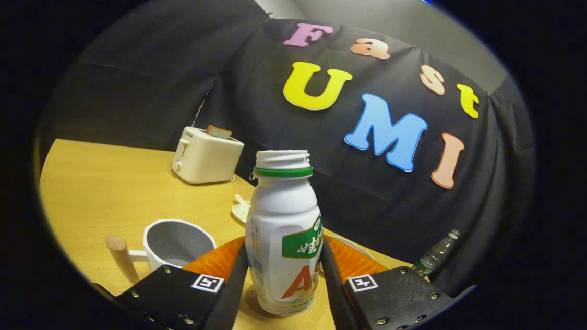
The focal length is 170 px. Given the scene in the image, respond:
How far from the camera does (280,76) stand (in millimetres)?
794

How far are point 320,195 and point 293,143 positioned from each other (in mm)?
285

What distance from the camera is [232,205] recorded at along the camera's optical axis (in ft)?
1.457

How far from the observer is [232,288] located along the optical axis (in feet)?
0.212

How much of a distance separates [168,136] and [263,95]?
0.606 metres

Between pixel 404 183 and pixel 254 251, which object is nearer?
pixel 254 251

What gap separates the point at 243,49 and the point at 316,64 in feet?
1.916

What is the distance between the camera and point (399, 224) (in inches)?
23.04

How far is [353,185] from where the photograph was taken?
66.0cm

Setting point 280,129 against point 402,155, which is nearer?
point 402,155

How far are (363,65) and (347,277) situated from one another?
942 mm

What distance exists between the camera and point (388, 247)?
0.585m

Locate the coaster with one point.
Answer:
[252,299]

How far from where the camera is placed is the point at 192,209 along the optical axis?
0.331 metres

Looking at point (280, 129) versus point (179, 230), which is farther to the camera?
point (280, 129)

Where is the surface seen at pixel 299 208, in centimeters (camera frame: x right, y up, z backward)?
(0.4, -3.0, -9.9)

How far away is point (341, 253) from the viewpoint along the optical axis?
10.3cm

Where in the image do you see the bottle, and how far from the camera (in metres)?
(284, 236), 0.093 metres

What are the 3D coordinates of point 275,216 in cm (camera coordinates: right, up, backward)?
(-1.0, -3.5, -9.7)
